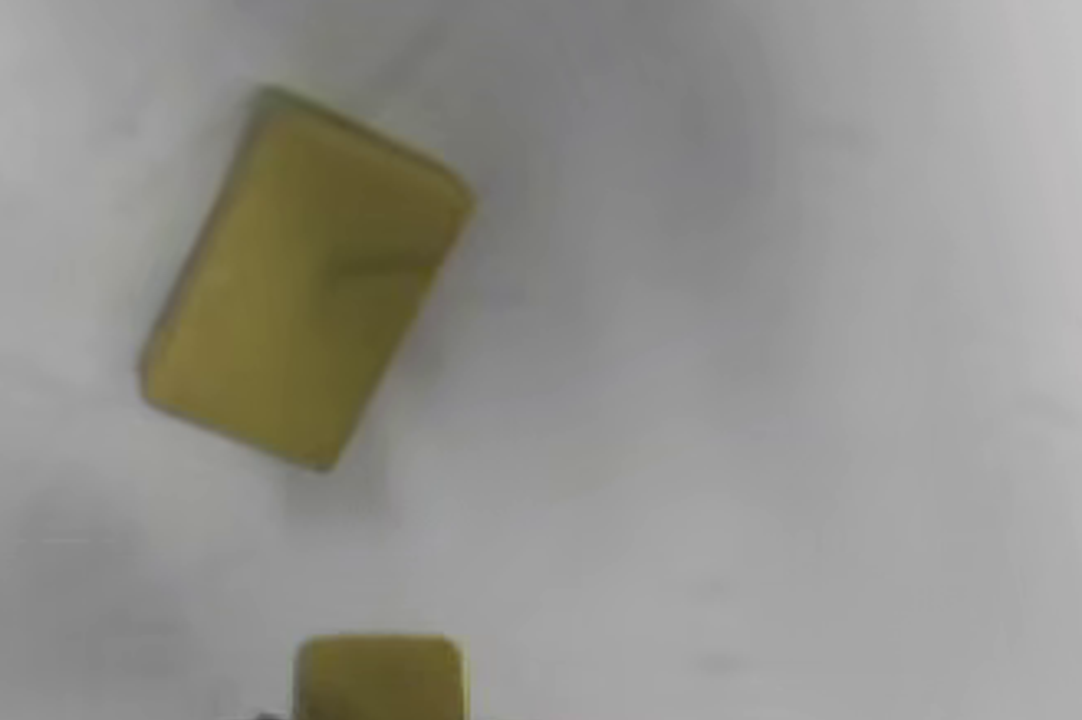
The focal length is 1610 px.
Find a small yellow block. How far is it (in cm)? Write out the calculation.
Position in the image: (307, 281)
Endpoints: (236, 436), (376, 135)
Size in pixels = √((376 − 236)² + (436 − 135)²) = 332 px
True size ≈ 3.1 cm
Distance = focal length × true size / size in pixels = 1610 × 3.1 / 332 = 15.0 cm
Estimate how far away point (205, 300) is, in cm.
14.9
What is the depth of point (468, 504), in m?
0.18
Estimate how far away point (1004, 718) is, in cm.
20.3
